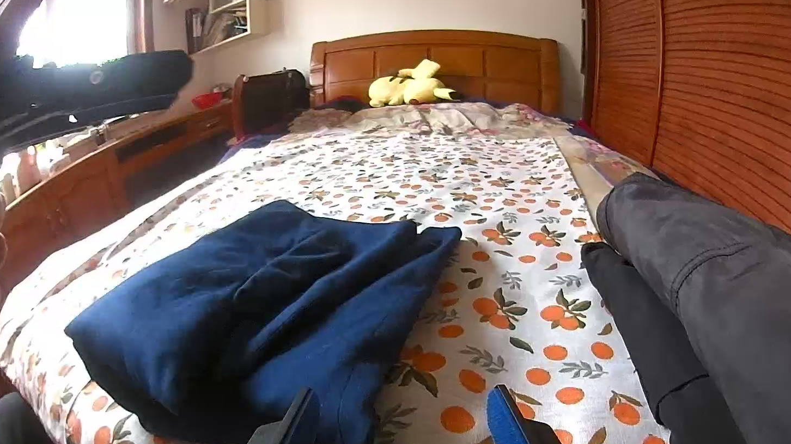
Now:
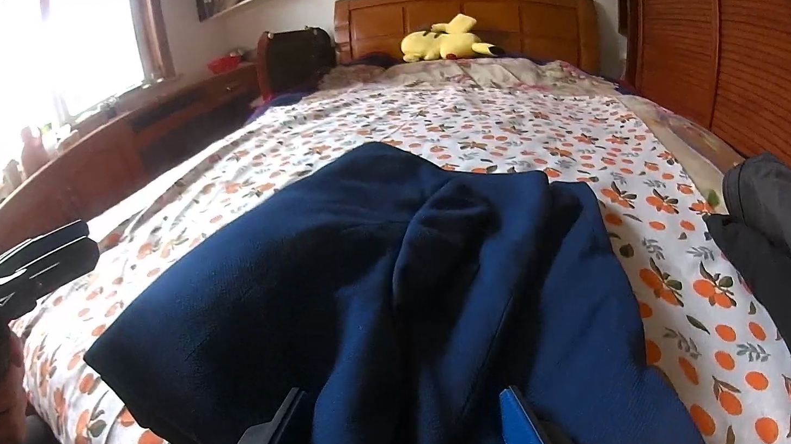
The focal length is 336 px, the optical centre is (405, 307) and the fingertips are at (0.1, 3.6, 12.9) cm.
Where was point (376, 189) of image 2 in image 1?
[258, 239]
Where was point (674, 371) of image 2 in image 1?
[448, 379]
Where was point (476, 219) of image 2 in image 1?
[325, 262]
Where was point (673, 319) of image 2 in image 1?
[486, 340]
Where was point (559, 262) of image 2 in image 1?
[365, 292]
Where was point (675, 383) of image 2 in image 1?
[442, 389]
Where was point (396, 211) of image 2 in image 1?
[264, 256]
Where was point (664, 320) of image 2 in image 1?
[473, 340]
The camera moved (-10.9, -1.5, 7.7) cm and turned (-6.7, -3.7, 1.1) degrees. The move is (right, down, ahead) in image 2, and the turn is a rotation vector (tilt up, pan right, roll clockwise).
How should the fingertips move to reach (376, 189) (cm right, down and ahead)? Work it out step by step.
Match in image 1: (258, 239)
Lens distortion: too large to triangulate
Depth by eye ≈ 23.7 cm
Right of the camera ≈ -2.1 cm
Down from the camera ≈ -8.7 cm
From the fingertips = (right, down, depth) - fingertips = (-2.1, -8.7, 23.7) - (0.1, 3.6, 12.9) = (-2.2, -12.3, 10.8) cm
Is that point where the fingertips would close? no
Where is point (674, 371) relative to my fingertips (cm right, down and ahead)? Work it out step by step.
Match in image 1: (448, 379)
Lens distortion: too large to triangulate
Depth by eye ≈ 14.2 cm
Right of the camera ≈ 15.2 cm
Down from the camera ≈ 3.6 cm
From the fingertips = (right, down, depth) - fingertips = (15.2, 3.6, 14.2) - (0.1, 3.6, 12.9) = (15.1, 0.0, 1.3) cm
Is that point where the fingertips would close? no
